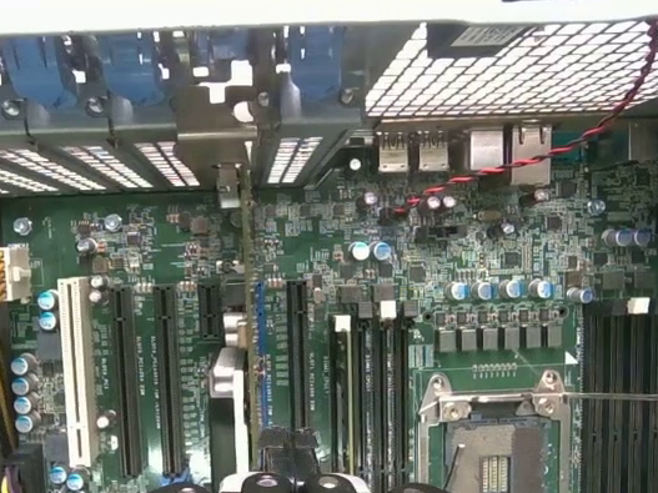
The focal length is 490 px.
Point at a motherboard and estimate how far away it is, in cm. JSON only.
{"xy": [405, 331], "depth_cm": 22.7}
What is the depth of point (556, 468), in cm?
24.0
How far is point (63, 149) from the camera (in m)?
0.135
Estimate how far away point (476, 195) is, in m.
0.229
